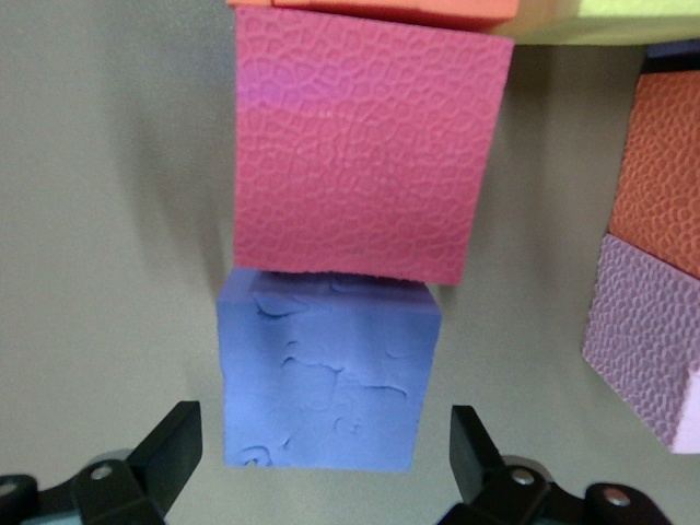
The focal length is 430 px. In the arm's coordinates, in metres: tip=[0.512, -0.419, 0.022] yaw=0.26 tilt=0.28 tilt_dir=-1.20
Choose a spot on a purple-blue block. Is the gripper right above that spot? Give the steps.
Purple-blue block: pixel (326, 354)
Spot straight below the gripper: (328, 381)
Error right in the image ~ 0.004 m
Error up in the image ~ 0.054 m
Image right, in the arm's axes = (cos(yaw), sin(yaw)) = (cos(0.26), sin(0.26)) = (0.966, 0.257)
Image up, in the arm's axes = (-sin(yaw), cos(yaw)) = (-0.257, 0.966)
Move = error right * image right + error up * image up = 0.004 * (0.966, 0.257) + 0.054 * (-0.257, 0.966) = (-0.010, 0.053) m
Goal = tip + move = (0.512, -0.419) + (-0.010, 0.053) = (0.502, -0.366) m
Length of the move = sqrt((-0.010)**2 + 0.053**2) = 0.054 m
Lined up (within 0.02 m)? 0.054 >= 0.02, so no
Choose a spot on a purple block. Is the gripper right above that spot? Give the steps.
Purple block: pixel (642, 336)
Spot straight below the gripper: (328, 381)
Error right in the image ~ 0.115 m
Error up in the image ~ 0.038 m
Image right, in the arm's axes = (cos(yaw), sin(yaw)) = (cos(0.26), sin(0.26)) = (0.966, 0.257)
Image up, in the arm's axes = (-sin(yaw), cos(yaw)) = (-0.257, 0.966)
Move = error right * image right + error up * image up = 0.115 * (0.966, 0.257) + 0.038 * (-0.257, 0.966) = (0.101, 0.066) m
Goal = tip + move = (0.512, -0.419) + (0.101, 0.066) = (0.613, -0.353) m
Length of the move = sqrt(0.101**2 + 0.066**2) = 0.121 m
Lined up (within 0.02 m)? 0.121 >= 0.02, so no
